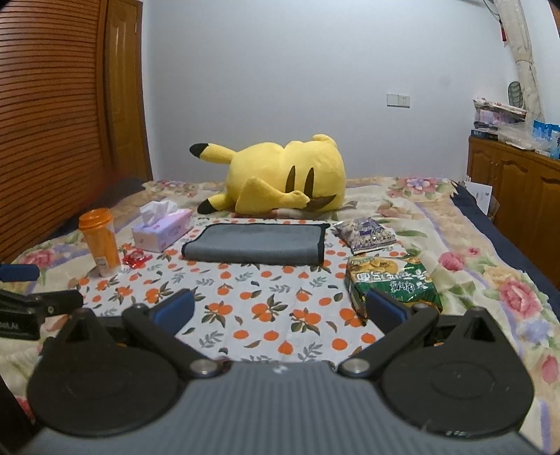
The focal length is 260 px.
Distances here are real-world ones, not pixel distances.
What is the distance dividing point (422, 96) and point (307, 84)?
826 mm

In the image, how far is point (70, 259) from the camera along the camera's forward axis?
0.52 meters

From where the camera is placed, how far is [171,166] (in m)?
1.98

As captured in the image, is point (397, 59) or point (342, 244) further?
point (397, 59)

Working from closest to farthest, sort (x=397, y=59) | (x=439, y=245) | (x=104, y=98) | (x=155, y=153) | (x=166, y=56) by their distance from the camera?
(x=439, y=245) → (x=104, y=98) → (x=397, y=59) → (x=166, y=56) → (x=155, y=153)

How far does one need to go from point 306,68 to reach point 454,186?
1243 mm

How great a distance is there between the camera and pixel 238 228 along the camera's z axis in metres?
0.65

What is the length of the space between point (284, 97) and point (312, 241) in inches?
56.34

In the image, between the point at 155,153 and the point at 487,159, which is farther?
the point at 155,153

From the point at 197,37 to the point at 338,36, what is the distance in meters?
1.06

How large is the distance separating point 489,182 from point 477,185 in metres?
0.09

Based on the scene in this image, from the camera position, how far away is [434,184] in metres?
0.95

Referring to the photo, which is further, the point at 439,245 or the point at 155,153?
the point at 155,153

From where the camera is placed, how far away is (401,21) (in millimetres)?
1245

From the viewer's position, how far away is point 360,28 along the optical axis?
134.2 centimetres

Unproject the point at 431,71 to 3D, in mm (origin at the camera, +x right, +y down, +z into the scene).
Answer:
(1060, -1115, 1355)

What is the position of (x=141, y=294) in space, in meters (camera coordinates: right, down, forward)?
(-0.254, 0.118, 0.413)

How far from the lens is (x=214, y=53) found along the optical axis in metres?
1.56

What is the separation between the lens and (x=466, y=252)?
524 millimetres

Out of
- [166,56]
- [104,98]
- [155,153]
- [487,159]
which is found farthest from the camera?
[155,153]

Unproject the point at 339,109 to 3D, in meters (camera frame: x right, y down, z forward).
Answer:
(0.397, -0.818, 1.610)

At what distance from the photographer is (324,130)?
1.69 metres

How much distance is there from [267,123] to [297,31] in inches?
28.97
